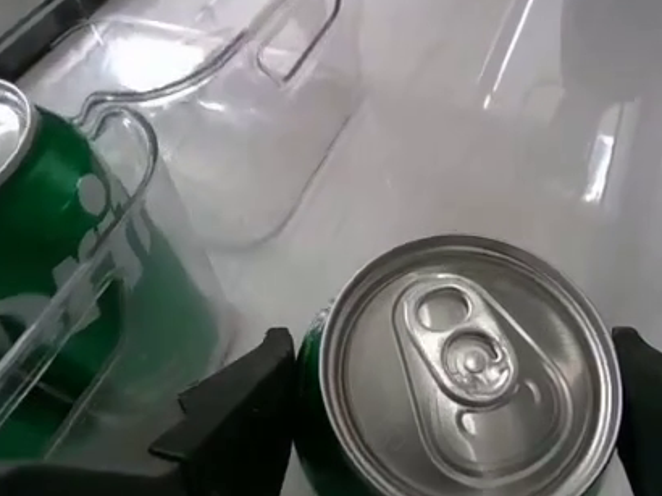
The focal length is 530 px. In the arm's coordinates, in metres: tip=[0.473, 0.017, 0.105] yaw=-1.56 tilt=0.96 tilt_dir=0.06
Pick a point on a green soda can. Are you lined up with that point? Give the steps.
Green soda can: pixel (464, 369)
Spot straight below the gripper: (457, 358)
Gap right in the picture ≈ 0.000 m
Gap up in the picture ≈ -0.009 m
Picture right, in the arm's axes = (cos(yaw), sin(yaw)) = (cos(-1.56), sin(-1.56)) = (0.011, -1.000)
Picture up, in the arm's axes = (-sin(yaw), cos(yaw)) = (1.000, 0.011)
Move = gap right × picture right + gap up × picture up = 0.000 × (0.011, -1.000) + (-0.009) × (1.000, 0.011) = (-0.009, 0.000) m
Goal = tip + move = (0.473, 0.017) + (-0.009, 0.000) = (0.464, 0.017) m
Length of the move = √((-0.009)² + 0.000²) = 0.009 m
Lined up (within 0.02 m)? 0.009 < 0.02, so yes
